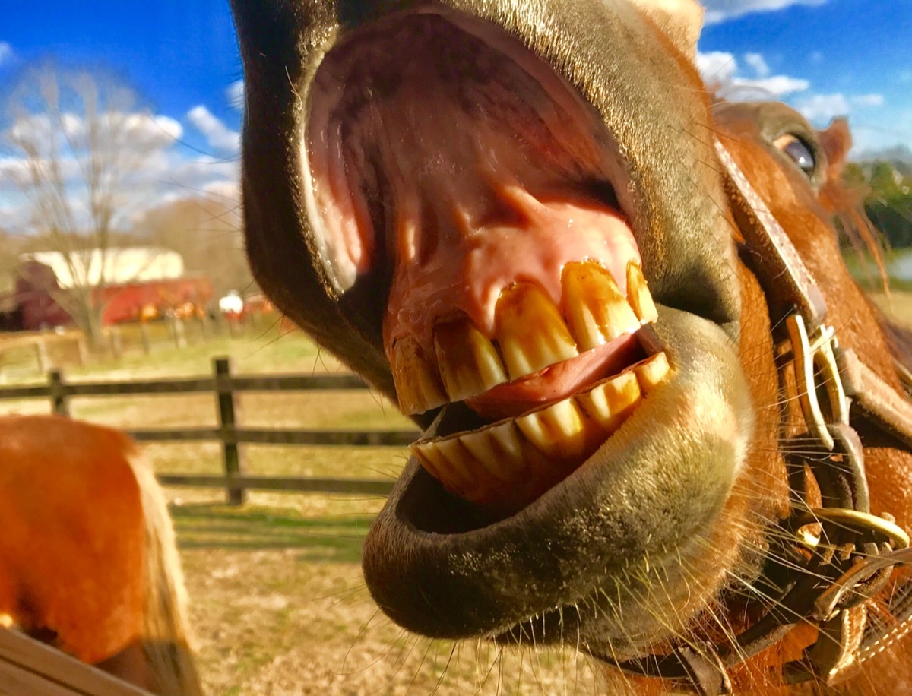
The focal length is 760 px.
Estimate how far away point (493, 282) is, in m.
0.291
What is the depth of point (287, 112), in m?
0.263
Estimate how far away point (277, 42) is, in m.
0.250
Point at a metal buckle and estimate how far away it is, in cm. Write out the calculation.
Pixel: (809, 374)
Endpoints: (799, 315), (831, 449)
Span in the image = sqrt((831 - 799)**2 + (449 - 315)**2) = 138 px
Real span ~ 6.0 cm
Depth = focal length * real span / span in the image = 760 * 6.0 / 138 = 33.0 cm
